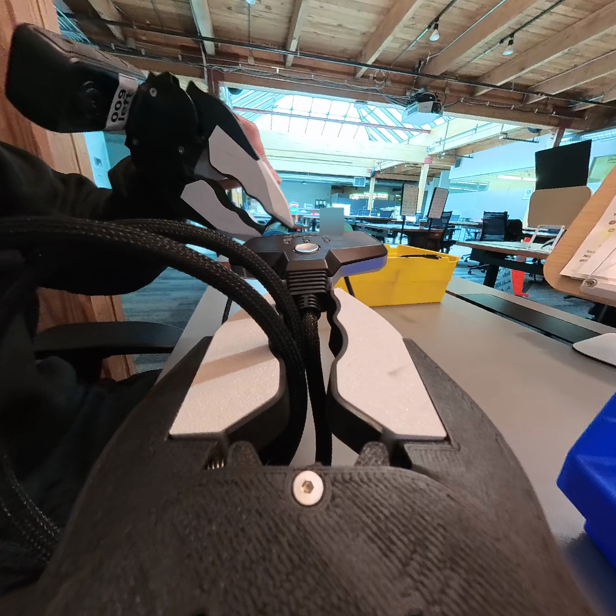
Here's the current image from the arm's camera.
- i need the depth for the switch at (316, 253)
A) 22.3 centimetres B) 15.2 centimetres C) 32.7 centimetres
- B
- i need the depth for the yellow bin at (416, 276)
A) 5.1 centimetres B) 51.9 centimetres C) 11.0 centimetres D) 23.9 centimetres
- B
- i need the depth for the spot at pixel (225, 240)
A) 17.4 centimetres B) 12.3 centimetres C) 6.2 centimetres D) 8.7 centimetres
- D
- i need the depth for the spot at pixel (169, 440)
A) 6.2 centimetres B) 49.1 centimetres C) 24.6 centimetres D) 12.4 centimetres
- A
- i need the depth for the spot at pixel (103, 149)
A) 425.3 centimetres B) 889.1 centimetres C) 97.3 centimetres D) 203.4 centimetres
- A
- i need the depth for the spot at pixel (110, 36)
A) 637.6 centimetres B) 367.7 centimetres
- B
